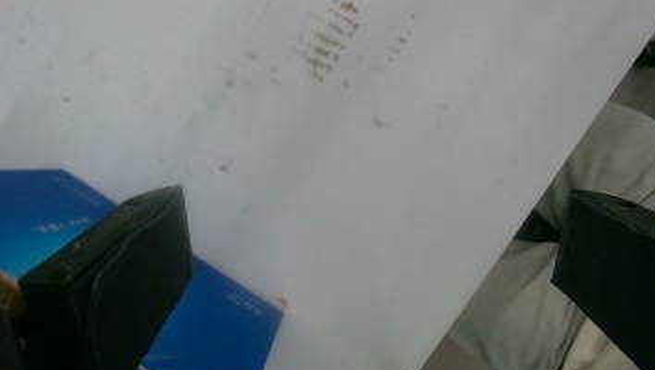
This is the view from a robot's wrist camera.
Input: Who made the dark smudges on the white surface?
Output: The photo can't tell that.
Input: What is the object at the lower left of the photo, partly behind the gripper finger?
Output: A flat blue item with small printed text.
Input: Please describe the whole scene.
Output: A white surface with some brownish smudges fills most of the view, and its edge runs diagonally down the right side. A blue printed item lies at the lower left, and dark gripper fingers show at the left and right. Past the edge of the surface, there is wrinkled greyish-beige fabric.
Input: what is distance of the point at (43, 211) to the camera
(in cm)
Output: 28.5 centimetres
